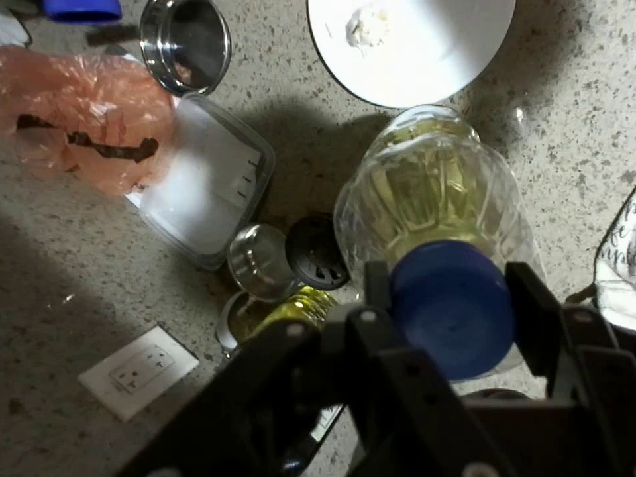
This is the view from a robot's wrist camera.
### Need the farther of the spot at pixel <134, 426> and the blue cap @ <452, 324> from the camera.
The spot at pixel <134, 426>

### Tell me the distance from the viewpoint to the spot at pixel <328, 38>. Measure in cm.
~54.8 centimetres

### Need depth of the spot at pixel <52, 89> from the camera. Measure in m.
~0.634 metres

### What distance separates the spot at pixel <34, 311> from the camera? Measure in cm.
~55.2 centimetres

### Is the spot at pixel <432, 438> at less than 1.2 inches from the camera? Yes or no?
No

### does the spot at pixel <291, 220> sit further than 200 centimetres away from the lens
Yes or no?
No

